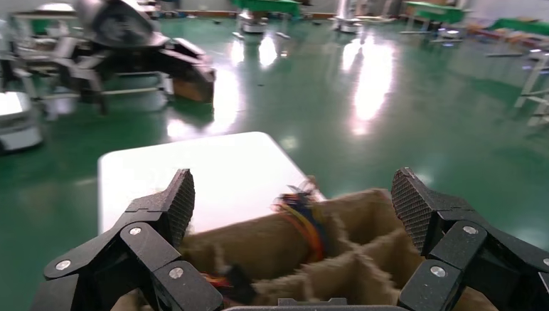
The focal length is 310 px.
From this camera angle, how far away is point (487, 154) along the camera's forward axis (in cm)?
263.8

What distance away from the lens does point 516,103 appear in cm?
362.8

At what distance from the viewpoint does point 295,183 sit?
0.926 m

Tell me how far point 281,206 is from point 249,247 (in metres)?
0.071

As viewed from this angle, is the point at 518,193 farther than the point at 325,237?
Yes

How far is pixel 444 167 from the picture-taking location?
7.922 feet

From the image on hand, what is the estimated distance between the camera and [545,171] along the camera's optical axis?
249.2 centimetres

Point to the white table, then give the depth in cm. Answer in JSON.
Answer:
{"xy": [202, 171], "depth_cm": 92.7}

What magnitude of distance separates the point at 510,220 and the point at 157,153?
2.183 m

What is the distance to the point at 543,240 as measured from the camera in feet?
6.133

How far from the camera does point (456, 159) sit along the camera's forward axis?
99.37 inches

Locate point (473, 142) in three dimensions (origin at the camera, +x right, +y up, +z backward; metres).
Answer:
(1.791, 0.114, -2.790)

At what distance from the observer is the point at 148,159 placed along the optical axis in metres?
0.952

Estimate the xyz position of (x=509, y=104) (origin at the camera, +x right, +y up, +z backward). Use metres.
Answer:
(2.742, 0.589, -3.628)

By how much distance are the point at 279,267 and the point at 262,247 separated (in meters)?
0.055

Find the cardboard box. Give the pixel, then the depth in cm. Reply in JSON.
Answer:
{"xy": [351, 264], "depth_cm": 41.5}

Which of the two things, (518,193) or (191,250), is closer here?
(191,250)

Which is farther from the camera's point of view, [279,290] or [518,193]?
[518,193]

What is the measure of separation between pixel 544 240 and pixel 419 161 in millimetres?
894
